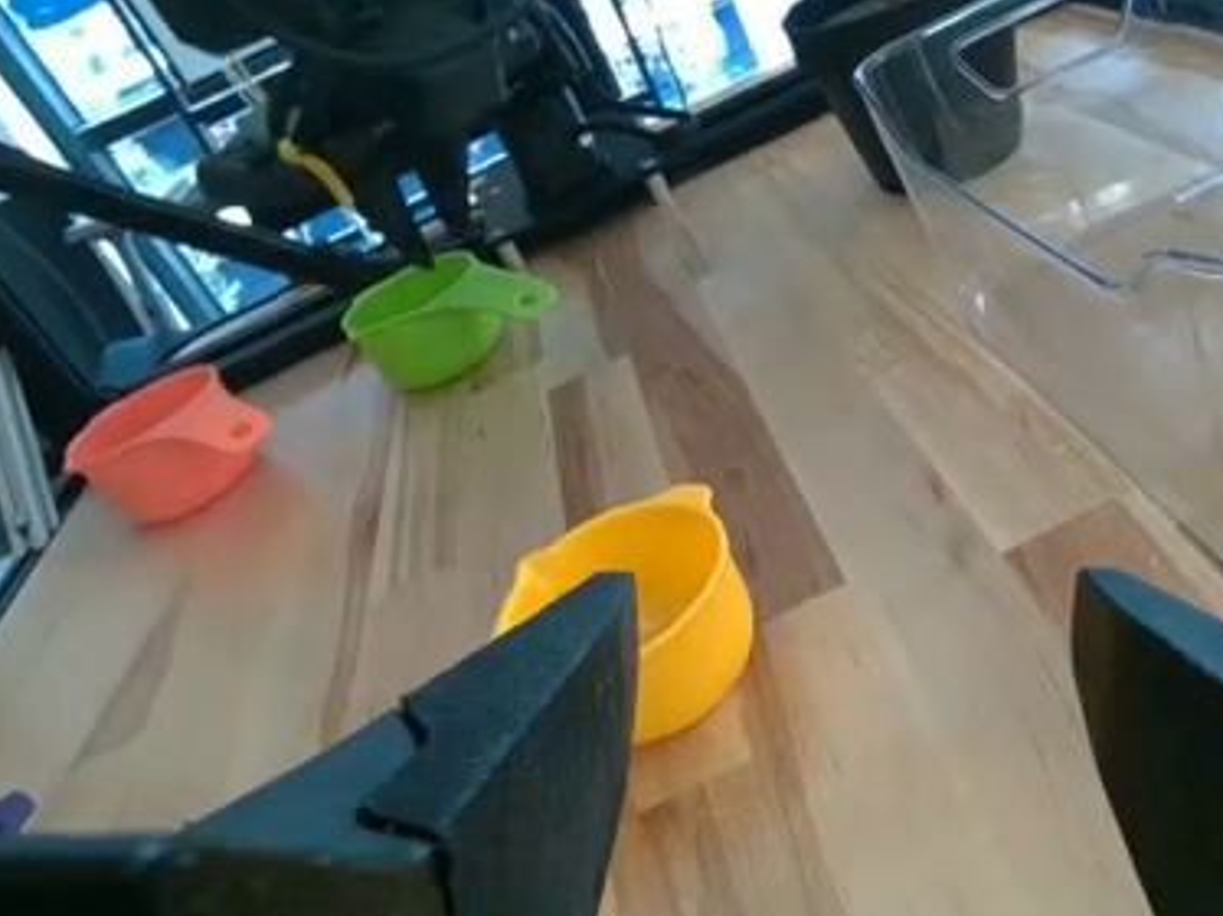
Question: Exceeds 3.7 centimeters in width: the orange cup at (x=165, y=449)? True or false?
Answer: True

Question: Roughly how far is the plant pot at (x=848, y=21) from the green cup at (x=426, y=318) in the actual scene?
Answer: ~25.9 centimeters

